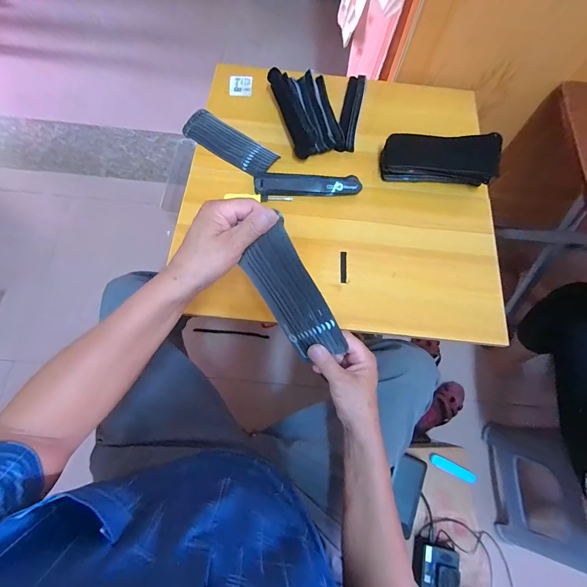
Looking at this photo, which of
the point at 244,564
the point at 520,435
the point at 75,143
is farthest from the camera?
the point at 75,143

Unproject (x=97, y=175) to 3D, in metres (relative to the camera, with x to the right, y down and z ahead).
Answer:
(-0.743, -0.449, 1.174)

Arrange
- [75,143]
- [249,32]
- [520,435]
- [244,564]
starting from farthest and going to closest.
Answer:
[249,32], [75,143], [520,435], [244,564]

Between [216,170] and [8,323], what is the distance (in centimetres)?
98.9

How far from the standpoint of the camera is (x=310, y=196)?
23.42 inches

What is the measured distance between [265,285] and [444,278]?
346 mm

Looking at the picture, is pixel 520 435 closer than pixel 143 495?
No

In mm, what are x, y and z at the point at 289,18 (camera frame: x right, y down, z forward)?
(-20, -1422, 1601)

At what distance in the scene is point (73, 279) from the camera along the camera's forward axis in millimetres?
1187

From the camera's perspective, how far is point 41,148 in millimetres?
1203

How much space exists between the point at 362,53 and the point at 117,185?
0.952m

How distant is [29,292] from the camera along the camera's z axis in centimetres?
108.2

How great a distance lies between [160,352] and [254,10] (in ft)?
6.234

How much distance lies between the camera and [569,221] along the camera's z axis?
73.5 centimetres

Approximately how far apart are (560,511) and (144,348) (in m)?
0.999

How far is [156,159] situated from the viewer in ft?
3.995

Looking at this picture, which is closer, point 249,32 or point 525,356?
point 525,356

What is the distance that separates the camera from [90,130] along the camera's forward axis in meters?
1.230

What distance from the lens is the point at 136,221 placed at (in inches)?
49.33

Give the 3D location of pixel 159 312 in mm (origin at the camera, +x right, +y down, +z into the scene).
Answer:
(-142, 20, 328)

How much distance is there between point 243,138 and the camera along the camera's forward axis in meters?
0.632

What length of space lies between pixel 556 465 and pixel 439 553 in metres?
0.377

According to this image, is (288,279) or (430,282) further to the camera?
(430,282)
